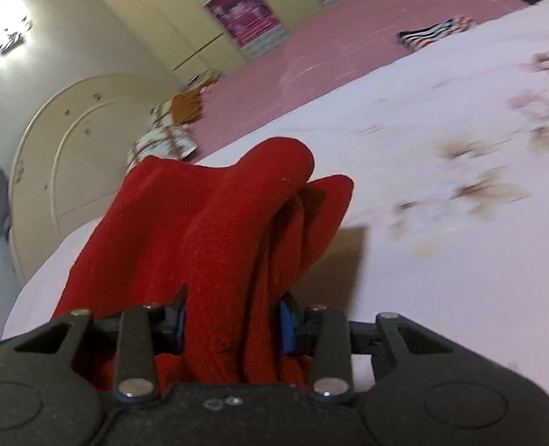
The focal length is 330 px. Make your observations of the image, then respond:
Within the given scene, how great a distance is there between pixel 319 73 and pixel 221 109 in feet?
2.39

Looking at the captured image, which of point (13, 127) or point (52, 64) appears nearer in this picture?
point (13, 127)

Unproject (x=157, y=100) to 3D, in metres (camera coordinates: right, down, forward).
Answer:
(-0.819, -0.880, 2.138)

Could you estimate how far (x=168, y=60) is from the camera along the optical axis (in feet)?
7.89

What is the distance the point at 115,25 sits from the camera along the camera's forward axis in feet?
6.67

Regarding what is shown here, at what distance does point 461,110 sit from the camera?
27.0 centimetres

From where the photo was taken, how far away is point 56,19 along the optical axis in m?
1.54

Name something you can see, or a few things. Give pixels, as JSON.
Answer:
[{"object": "red garment", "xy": [226, 215]}]

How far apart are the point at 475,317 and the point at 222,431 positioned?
17.6cm

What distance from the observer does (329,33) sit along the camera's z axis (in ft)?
4.26

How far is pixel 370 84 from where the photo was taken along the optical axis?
0.39 meters

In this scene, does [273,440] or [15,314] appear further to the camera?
[15,314]

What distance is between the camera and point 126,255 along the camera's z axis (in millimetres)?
169

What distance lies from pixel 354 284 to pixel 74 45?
2.30 metres

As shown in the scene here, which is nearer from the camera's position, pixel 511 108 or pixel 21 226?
pixel 511 108

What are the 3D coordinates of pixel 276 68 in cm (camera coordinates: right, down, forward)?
(2.3, -79.3, 157.2)

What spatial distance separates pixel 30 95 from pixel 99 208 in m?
0.77

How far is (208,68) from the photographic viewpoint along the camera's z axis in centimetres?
247.0
